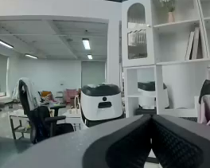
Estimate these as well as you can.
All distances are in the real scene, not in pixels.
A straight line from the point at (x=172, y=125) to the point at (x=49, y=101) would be 684 cm long.
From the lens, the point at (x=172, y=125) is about 8 cm away.
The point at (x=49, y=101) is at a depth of 626 cm.
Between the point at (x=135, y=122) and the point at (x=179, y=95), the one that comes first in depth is the point at (x=135, y=122).
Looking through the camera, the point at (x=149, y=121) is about 10 cm away.
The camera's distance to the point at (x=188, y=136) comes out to 6 cm.
